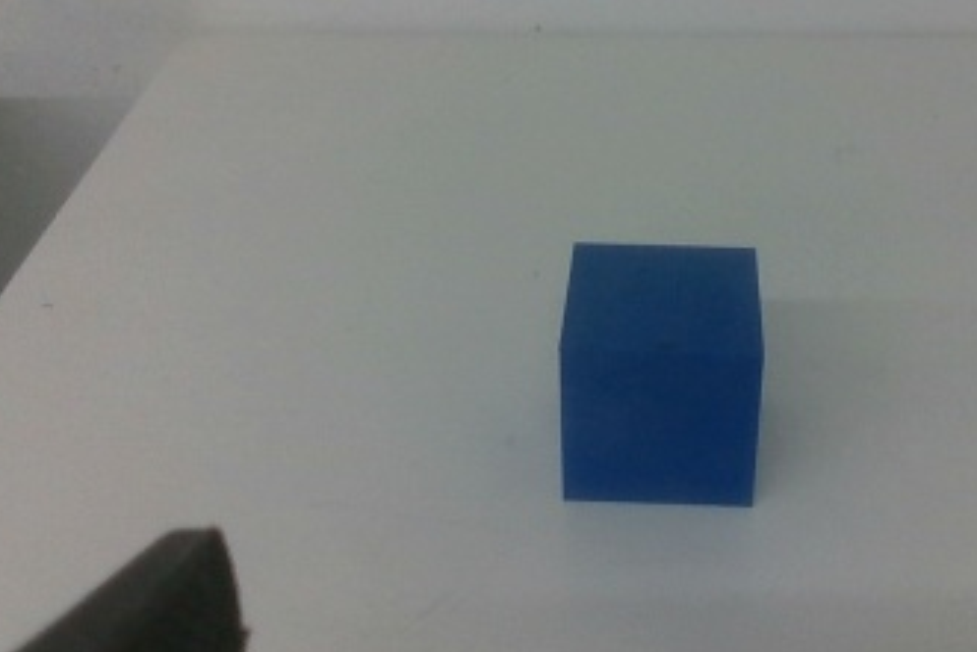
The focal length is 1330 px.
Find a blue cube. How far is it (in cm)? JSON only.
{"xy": [659, 346], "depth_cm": 32.4}
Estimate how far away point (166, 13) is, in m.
0.628
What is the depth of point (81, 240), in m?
0.472
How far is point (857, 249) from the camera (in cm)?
46.3
